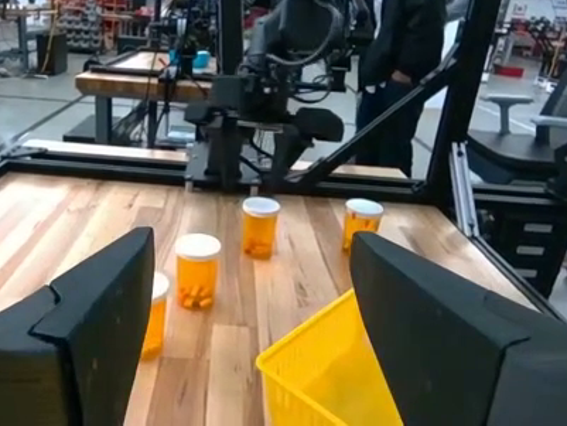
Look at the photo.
Still short of the basket at x=325, y=388 after the jaws advance 10 inches straight ahead?
=> no
Sideways adjustment for the basket at x=325, y=388? Tell me briefly.
=> 3.0 inches to the right or so.
The white cap at x=197, y=246 — how far ahead of the fingertips along the approach axis? Tell me briefly.
=> 11.9 inches along the approach axis.
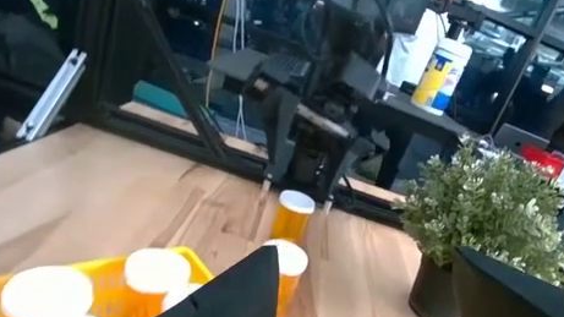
Still short of the white cap at x=48, y=291 after the jaws advance 3 inches straight ahead?
=> yes
Sideways adjustment for the white cap at x=48, y=291? Tell me briefly.
=> 7.2 inches to the left or so.
